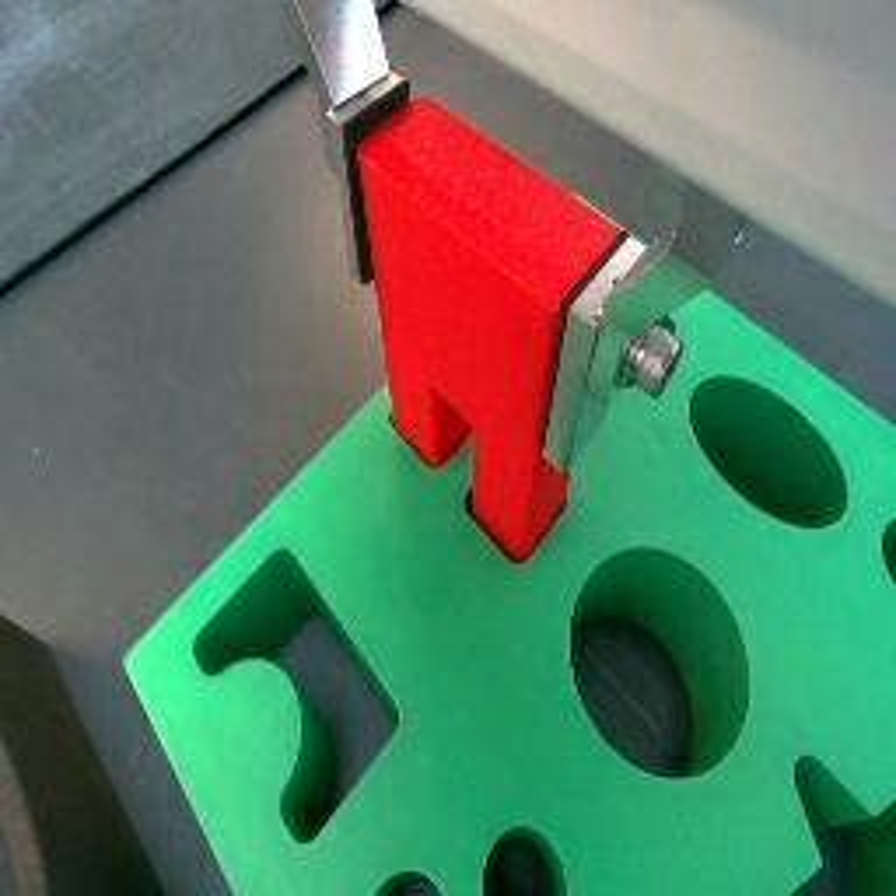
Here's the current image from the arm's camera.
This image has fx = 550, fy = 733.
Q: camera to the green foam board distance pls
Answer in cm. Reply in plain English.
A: The camera is 17.9cm from the green foam board.
